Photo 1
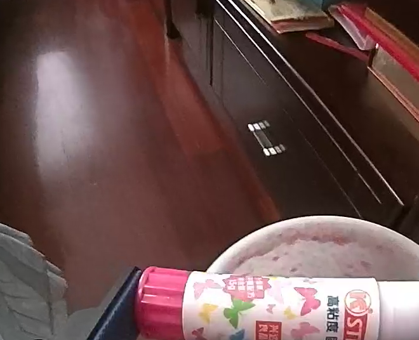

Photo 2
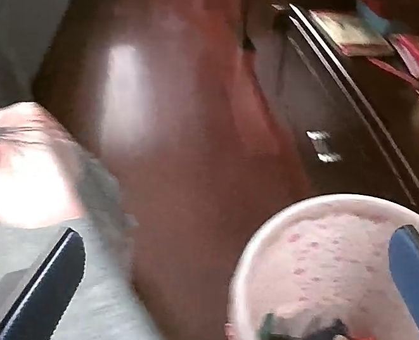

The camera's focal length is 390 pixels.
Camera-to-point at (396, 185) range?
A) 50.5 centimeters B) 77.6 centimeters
A)
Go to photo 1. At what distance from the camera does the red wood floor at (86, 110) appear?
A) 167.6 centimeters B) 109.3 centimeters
B)
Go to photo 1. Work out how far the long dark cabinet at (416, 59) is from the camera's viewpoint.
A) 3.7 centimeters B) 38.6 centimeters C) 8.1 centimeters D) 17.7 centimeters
B)
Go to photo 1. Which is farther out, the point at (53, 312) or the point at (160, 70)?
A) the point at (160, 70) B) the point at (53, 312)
A)
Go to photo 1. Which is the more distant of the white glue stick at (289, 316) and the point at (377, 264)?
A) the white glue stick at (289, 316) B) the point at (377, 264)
B)
